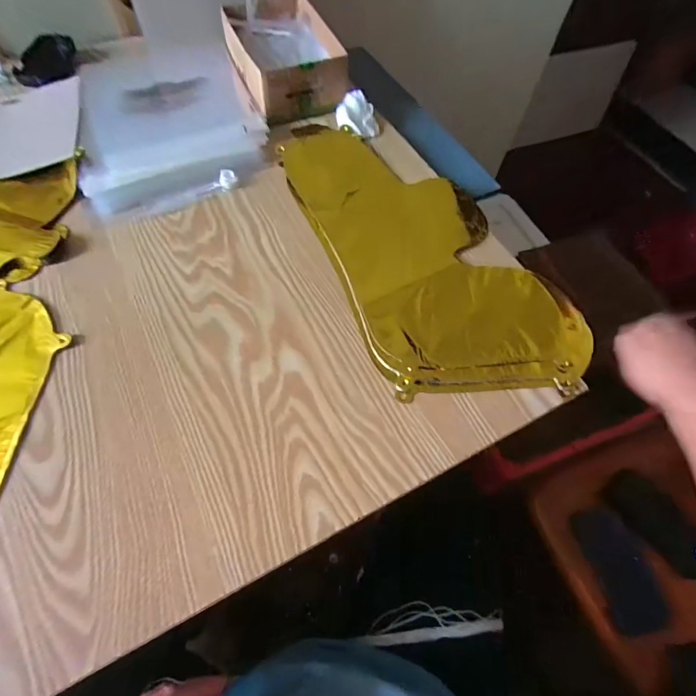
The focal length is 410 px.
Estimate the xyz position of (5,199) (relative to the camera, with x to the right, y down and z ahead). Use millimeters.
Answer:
(-418, -181, 497)

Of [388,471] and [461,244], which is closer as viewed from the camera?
[388,471]

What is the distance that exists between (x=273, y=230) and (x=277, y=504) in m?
0.303

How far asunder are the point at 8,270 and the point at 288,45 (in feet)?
1.559

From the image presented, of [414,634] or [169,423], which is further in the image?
[414,634]

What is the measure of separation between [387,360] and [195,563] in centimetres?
22.9

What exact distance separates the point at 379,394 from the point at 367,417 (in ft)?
0.082

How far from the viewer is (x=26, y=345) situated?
386mm

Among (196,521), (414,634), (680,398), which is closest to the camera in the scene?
(196,521)

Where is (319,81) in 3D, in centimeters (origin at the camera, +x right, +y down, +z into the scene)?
(-3.9, -36.0, 55.0)

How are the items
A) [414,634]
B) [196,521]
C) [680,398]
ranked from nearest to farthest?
[196,521] → [680,398] → [414,634]

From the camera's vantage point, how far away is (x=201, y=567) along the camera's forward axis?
30.5 centimetres

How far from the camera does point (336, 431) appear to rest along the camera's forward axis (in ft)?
1.177

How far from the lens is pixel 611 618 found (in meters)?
0.590

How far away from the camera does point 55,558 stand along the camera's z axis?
30.5cm

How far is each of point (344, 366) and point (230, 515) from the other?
161 millimetres

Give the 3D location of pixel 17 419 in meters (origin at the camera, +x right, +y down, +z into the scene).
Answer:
(-0.285, 0.062, 0.350)

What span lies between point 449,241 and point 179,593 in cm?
41.6

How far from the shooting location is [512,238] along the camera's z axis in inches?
40.79

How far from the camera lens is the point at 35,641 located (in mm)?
279

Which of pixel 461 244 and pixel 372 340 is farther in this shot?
pixel 461 244

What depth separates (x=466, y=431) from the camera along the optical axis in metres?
0.363

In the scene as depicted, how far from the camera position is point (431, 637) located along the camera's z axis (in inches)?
17.67
